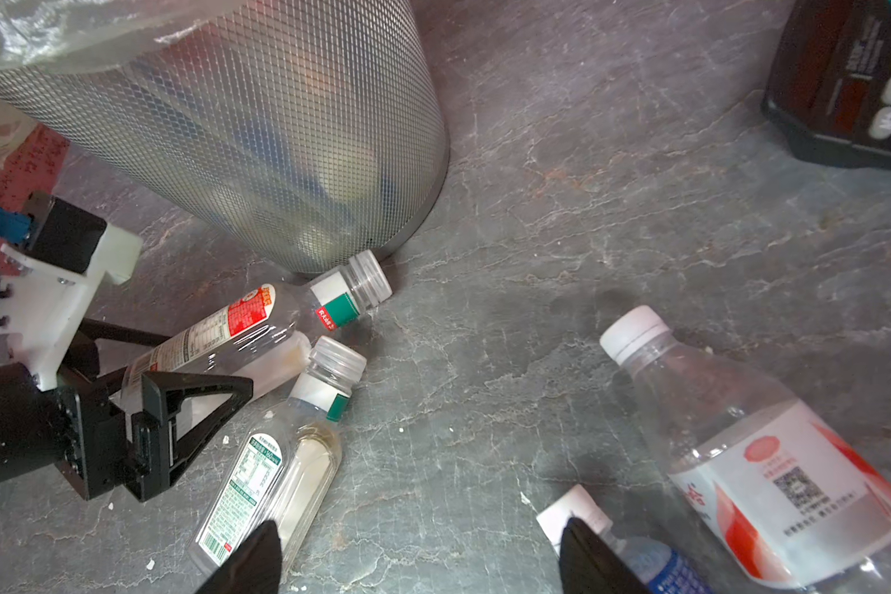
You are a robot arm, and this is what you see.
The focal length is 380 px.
Prompt: Turning the picture a quarter turn clockwise, is the green-labelled bottle at <279, 465> then below or above the blue-labelled bottle at <681, 581>?
Response: above

Prompt: Switching this landscape shot to portrait by rotating it 90 degrees to the right, is the larger red-and-white-labelled bottle at <775, 476> below or above the green-labelled bottle at <279, 465>?
Response: below

Prompt: Which half of the photo would a careless crop have to discard to lose the larger red-and-white-labelled bottle at <775, 476>, left or right?
Response: right

